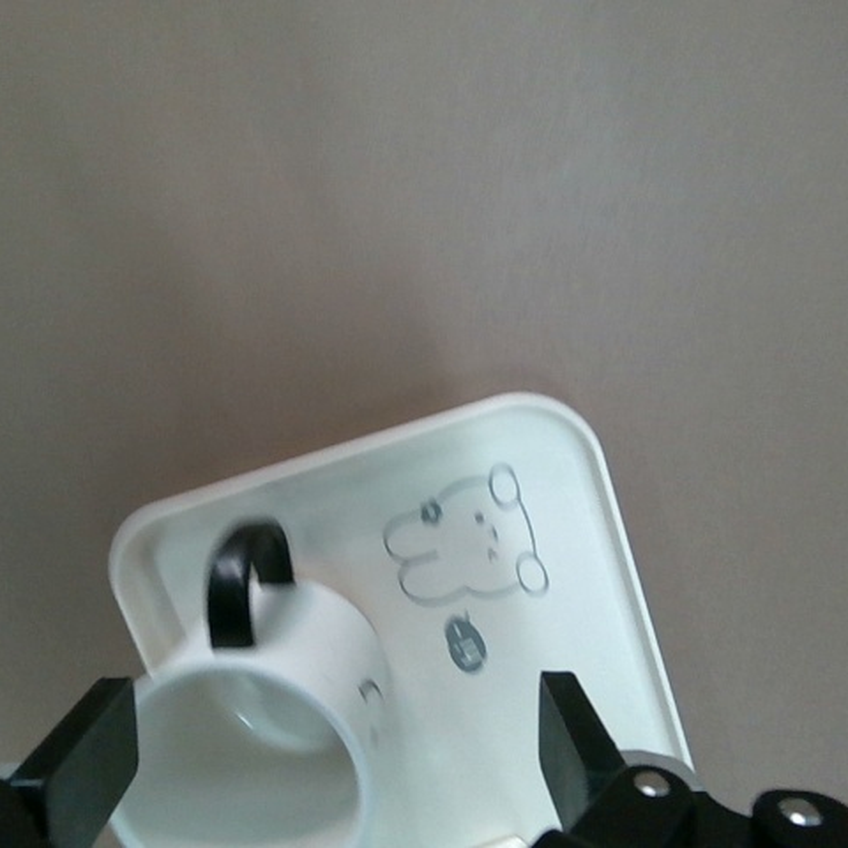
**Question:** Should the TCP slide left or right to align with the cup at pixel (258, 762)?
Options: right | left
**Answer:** left

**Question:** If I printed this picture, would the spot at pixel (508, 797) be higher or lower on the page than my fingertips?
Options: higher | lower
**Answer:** lower

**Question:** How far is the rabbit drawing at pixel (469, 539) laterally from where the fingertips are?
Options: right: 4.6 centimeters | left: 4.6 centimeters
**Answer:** right: 4.6 centimeters

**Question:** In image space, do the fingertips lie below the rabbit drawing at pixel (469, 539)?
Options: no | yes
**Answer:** yes

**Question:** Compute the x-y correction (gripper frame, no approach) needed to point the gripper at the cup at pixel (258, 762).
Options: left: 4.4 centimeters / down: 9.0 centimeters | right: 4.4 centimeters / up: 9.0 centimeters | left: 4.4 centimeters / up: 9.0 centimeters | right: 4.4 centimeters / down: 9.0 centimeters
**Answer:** left: 4.4 centimeters / down: 9.0 centimeters

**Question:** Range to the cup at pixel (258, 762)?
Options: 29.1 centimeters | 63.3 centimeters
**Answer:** 29.1 centimeters

